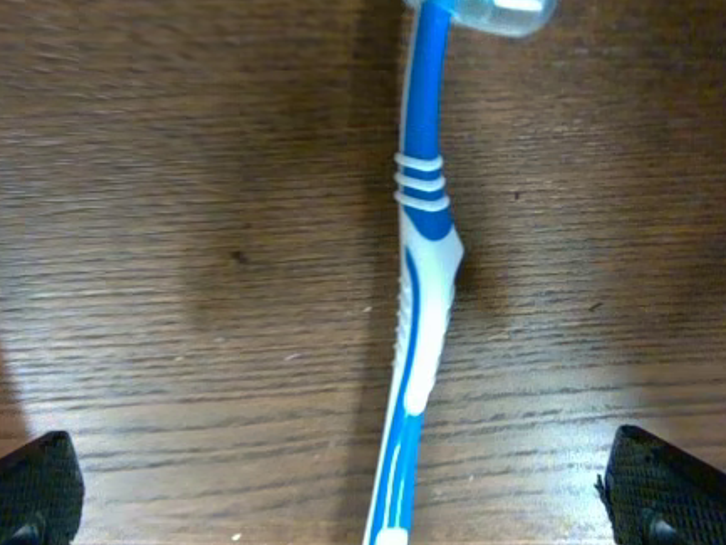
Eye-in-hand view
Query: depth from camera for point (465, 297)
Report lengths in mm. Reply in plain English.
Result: I'd say 115 mm.
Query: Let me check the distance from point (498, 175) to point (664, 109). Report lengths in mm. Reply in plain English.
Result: About 33 mm.
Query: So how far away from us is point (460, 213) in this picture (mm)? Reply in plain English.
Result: Somewhere near 108 mm.
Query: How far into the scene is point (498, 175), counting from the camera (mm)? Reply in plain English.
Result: 106 mm from the camera.
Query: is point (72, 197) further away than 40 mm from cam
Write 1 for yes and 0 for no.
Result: 1
